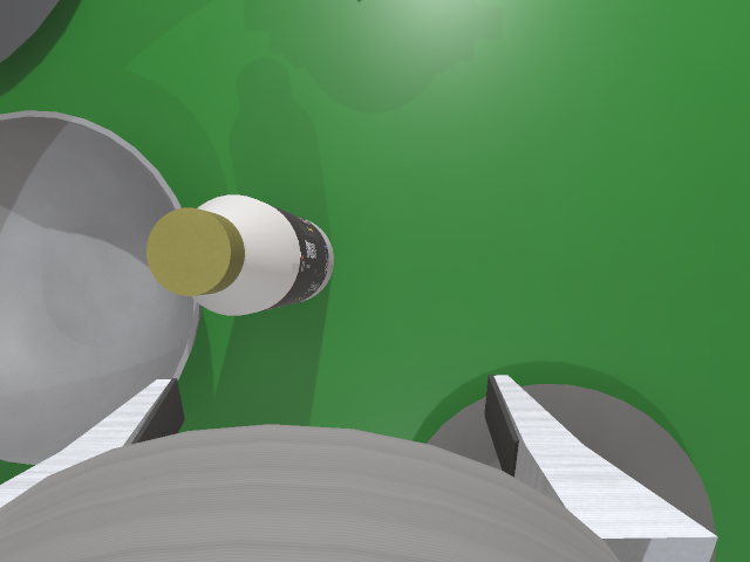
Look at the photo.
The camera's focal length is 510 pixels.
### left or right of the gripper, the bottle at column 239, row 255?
left

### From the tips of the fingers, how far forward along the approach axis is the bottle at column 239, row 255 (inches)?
3.0 inches

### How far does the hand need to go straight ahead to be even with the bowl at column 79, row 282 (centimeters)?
19.7 centimeters

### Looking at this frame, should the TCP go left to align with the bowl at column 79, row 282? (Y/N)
Y

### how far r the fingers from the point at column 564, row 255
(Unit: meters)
0.212 meters

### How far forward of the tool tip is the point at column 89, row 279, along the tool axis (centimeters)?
19.7 centimeters

